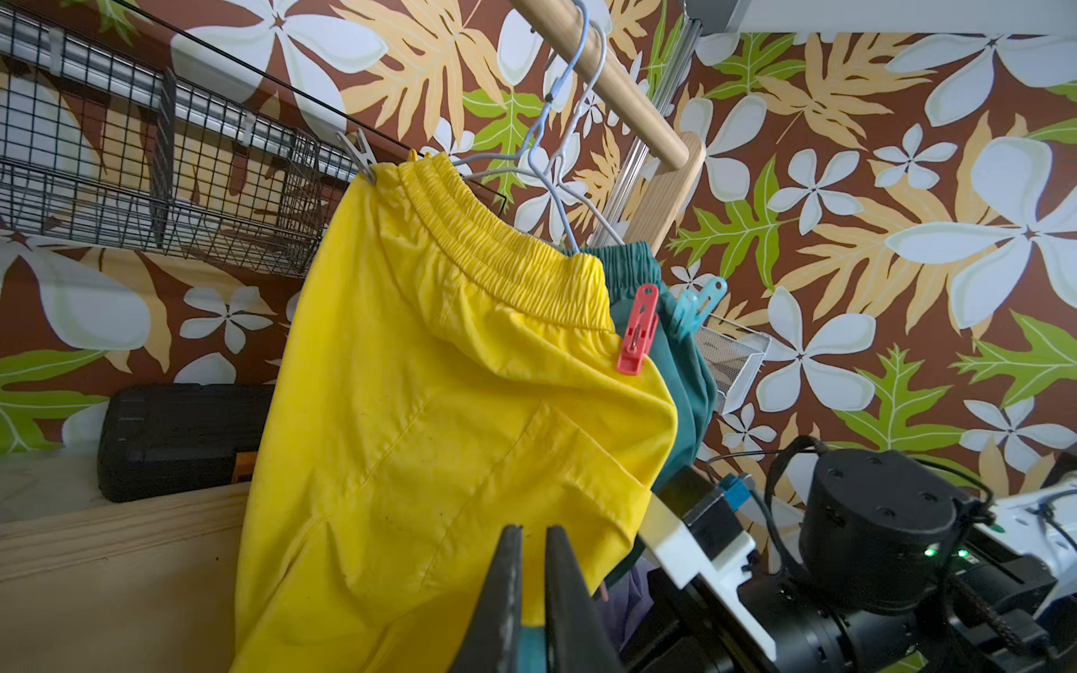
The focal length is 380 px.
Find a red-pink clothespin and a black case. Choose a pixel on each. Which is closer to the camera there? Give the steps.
Red-pink clothespin: at (637, 329), depth: about 23.3 cm
Black case: at (174, 437), depth: about 41.7 cm
Depths: 23.3 < 41.7
Answer: red-pink clothespin
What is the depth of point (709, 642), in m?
0.20
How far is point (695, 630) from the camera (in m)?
0.21
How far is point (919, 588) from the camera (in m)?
0.18
